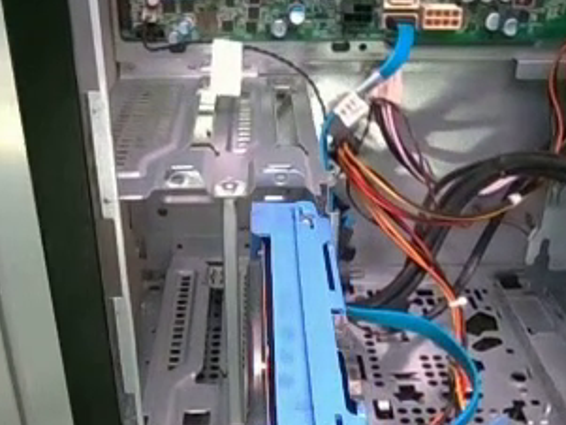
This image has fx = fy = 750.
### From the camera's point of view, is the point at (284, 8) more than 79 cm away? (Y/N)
N

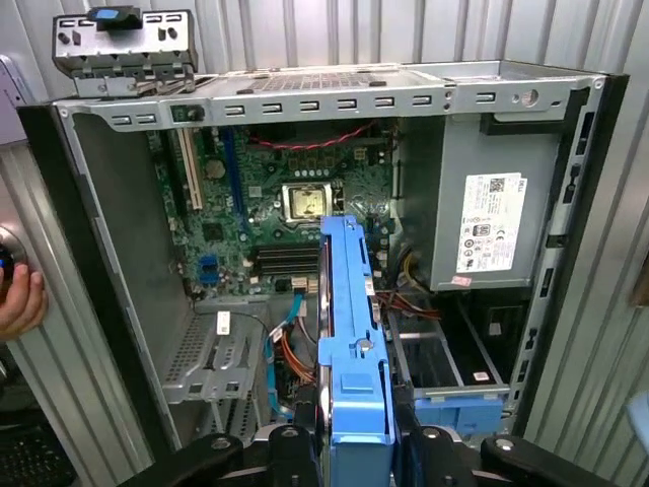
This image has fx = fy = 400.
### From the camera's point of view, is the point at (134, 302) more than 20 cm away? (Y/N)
Y

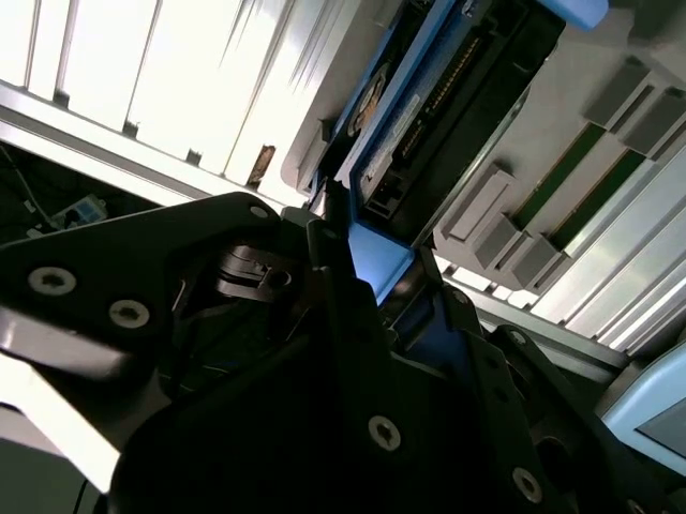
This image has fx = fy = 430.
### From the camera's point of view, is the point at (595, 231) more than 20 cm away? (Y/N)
Y

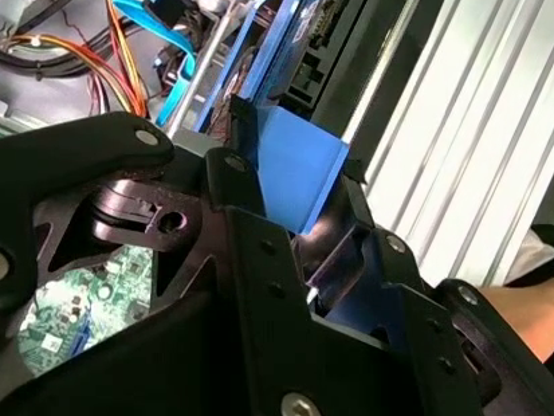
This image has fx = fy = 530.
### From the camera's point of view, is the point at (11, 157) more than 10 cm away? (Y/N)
N

